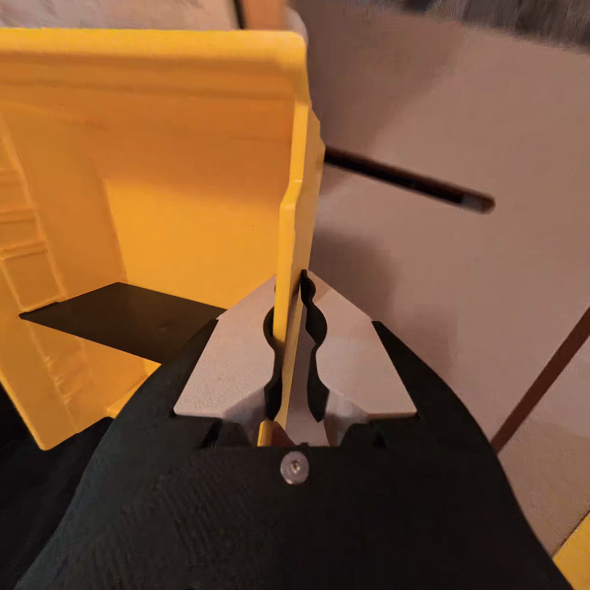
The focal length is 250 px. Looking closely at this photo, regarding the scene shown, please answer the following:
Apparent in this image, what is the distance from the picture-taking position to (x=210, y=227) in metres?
0.191

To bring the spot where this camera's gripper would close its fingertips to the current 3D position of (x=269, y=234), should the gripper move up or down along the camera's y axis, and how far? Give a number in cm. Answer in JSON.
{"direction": "up", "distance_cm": 3.0}

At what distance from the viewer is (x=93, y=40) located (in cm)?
8.5

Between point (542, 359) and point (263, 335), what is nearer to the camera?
point (263, 335)

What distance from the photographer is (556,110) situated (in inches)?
10.76

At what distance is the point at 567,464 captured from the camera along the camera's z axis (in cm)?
35.1

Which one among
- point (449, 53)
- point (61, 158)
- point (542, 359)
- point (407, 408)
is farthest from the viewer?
point (542, 359)

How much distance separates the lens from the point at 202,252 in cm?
19.9

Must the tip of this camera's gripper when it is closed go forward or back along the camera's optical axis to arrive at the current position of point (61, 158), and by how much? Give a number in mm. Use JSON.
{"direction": "forward", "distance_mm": 27}

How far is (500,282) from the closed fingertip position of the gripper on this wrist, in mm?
314

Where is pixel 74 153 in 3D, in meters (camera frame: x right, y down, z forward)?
(-0.164, -0.105, 0.184)

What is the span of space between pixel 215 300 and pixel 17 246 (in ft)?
0.451

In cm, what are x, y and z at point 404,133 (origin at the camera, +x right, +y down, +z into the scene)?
(13.7, -20.2, 31.0)

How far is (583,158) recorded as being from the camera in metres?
0.277

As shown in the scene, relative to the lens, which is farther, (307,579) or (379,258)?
(379,258)

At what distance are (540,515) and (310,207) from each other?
0.580m

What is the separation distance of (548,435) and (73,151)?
626mm

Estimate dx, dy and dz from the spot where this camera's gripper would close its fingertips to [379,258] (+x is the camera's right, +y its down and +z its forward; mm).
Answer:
(119, -37, 194)

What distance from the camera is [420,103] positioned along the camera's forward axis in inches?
11.81

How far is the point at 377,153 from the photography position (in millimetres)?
321

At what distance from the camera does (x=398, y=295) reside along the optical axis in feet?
1.153

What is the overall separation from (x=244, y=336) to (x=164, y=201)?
0.161 meters

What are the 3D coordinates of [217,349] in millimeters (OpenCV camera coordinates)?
(-25, 18, 81)

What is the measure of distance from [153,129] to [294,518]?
21.8 cm

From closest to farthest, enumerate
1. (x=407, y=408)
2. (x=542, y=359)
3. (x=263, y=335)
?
(x=407, y=408) → (x=263, y=335) → (x=542, y=359)

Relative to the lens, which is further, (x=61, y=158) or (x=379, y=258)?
(x=379, y=258)

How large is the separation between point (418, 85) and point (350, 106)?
0.080 metres
